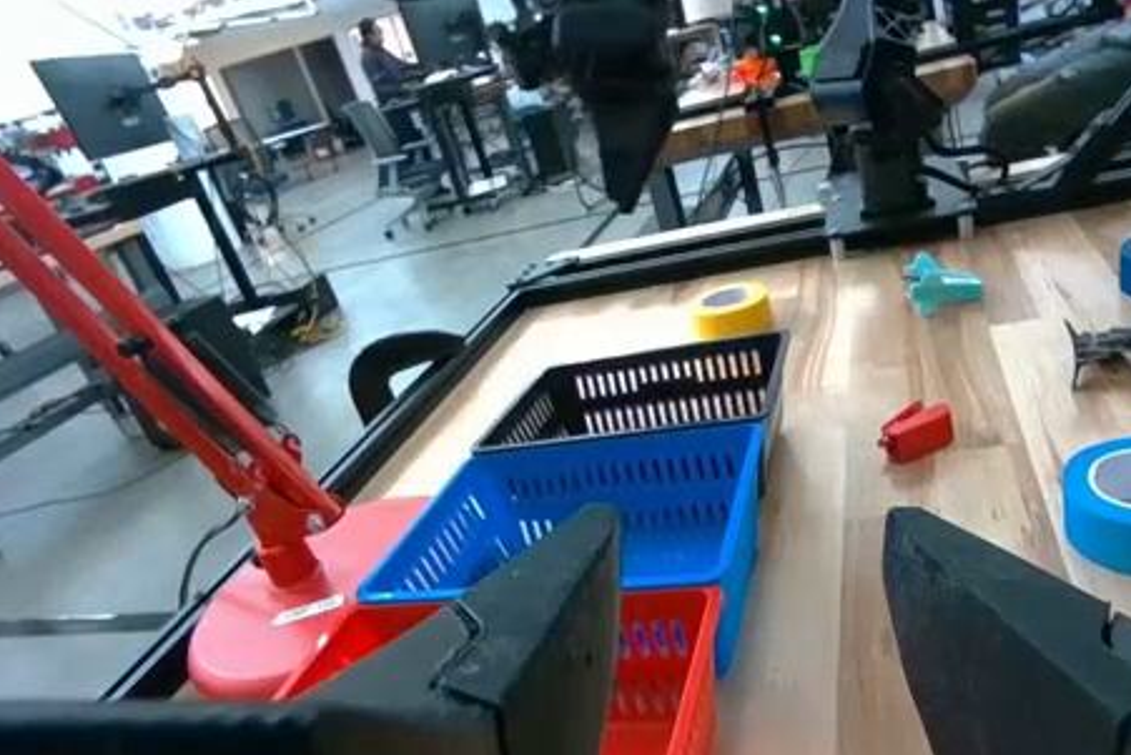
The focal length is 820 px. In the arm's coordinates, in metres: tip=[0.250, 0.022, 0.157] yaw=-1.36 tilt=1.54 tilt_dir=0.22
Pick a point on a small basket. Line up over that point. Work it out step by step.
Small basket: pixel (675, 475)
Going straight down, the gripper lands: below the image
Error right in the image ~ -0.042 m
Error up in the image ~ 0.257 m
Image right, in the arm's axes = (cos(yaw), sin(yaw)) = (cos(-1.36), sin(-1.36)) = (0.209, -0.978)
Image up, in the arm's axes = (-sin(yaw), cos(yaw)) = (0.978, 0.209)
Move = error right * image right + error up * image up = -0.042 * (0.209, -0.978) + 0.257 * (0.978, 0.209) = (0.243, 0.095) m
Target = tip + move = (0.250, 0.022) + (0.243, 0.095) = (0.493, 0.117) m
Length of the move = sqrt(0.243**2 + 0.095**2) = 0.261 m
Lined up to begin with (within 0.02 m)? 0.261 >= 0.02, so no
